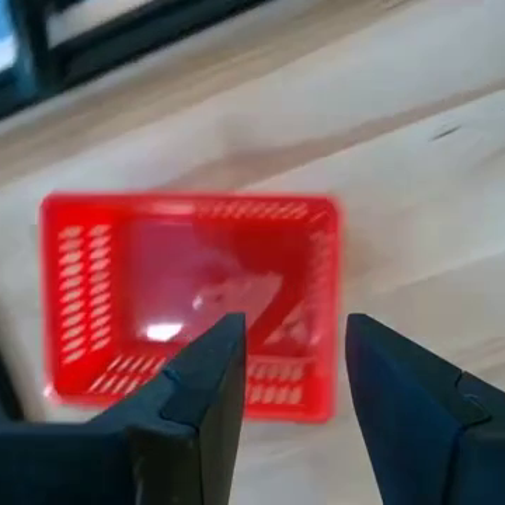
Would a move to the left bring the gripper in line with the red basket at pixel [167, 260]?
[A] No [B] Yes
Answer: B
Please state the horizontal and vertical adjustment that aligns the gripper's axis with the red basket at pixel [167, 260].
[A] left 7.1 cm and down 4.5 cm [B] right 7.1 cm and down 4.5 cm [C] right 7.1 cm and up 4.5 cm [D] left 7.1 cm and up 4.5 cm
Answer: A
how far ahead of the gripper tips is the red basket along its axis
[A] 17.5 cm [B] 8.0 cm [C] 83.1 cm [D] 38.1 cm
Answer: A
